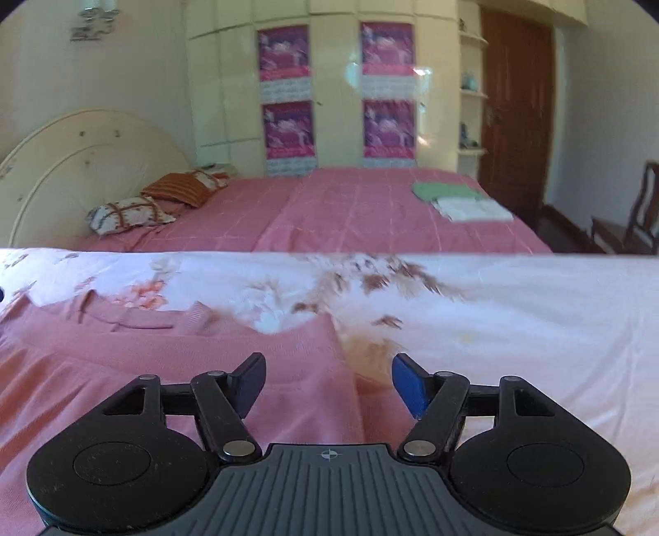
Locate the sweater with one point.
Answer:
[164, 371]

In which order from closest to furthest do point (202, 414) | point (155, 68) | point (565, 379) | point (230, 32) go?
point (202, 414), point (565, 379), point (155, 68), point (230, 32)

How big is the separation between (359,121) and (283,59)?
732 millimetres

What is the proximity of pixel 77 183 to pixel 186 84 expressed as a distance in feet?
4.356

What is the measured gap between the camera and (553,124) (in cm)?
209.0

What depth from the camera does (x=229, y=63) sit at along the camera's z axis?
5.762 feet

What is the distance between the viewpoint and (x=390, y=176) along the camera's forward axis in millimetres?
1543

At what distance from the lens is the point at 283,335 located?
227mm

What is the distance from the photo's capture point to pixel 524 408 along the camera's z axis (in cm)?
7.1

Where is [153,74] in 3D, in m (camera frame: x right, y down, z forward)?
(-1.165, -1.388, 1.416)

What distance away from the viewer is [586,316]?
214 millimetres

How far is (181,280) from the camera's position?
0.303 metres

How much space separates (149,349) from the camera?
0.216 m

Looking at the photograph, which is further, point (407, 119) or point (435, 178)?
point (407, 119)

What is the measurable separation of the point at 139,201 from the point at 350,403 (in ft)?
4.730

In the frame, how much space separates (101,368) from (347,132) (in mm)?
2211

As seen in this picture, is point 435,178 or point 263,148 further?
point 263,148

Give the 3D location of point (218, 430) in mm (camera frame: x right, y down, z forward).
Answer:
(-26, 34, 63)
